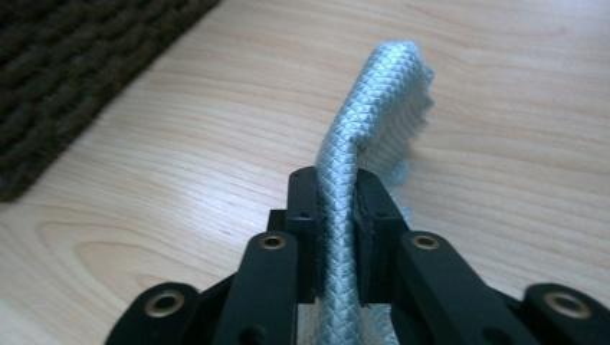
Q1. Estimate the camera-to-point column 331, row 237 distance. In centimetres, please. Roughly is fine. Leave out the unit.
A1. 9

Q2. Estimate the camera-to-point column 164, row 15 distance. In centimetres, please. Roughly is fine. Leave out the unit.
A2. 21

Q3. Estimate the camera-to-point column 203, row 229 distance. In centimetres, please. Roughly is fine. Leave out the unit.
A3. 15

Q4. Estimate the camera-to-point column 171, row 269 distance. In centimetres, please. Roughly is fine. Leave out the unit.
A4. 14

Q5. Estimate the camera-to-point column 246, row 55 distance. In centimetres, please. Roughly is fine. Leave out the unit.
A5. 21

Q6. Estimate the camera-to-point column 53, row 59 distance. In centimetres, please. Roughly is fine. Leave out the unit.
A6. 16

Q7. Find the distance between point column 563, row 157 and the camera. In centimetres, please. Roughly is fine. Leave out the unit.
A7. 15

